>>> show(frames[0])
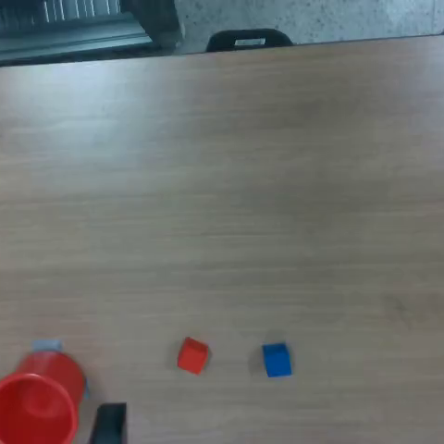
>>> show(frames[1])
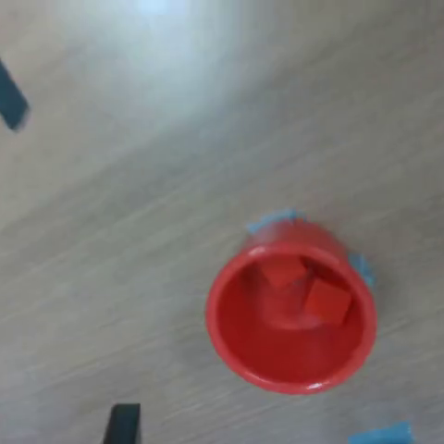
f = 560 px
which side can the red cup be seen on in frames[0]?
Left
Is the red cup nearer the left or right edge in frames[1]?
Right
